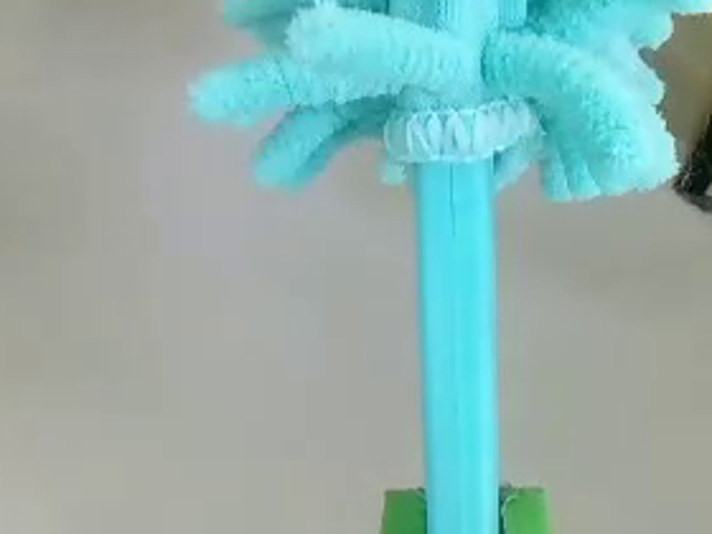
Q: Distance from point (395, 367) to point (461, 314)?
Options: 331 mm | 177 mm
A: 331 mm
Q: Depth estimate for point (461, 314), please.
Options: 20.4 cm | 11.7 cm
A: 11.7 cm
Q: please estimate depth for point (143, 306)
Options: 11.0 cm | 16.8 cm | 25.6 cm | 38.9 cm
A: 38.9 cm
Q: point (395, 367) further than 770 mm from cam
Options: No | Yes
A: No
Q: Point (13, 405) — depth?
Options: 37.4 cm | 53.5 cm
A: 37.4 cm
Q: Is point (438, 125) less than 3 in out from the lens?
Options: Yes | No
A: No
